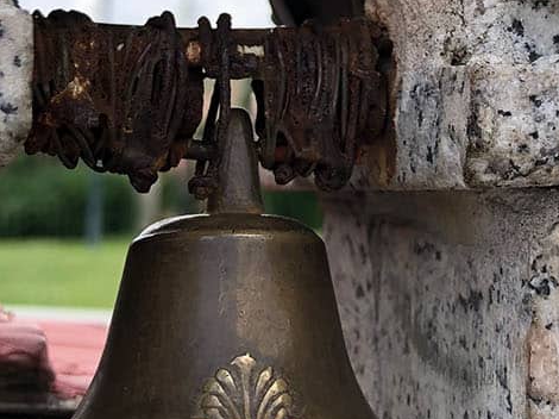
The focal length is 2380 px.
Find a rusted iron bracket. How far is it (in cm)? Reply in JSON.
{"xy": [171, 72], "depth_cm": 46.6}
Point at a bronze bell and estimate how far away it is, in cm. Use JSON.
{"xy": [223, 368], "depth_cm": 46.0}
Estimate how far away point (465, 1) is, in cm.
47.1
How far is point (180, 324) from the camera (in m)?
0.465
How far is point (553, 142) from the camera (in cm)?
44.1
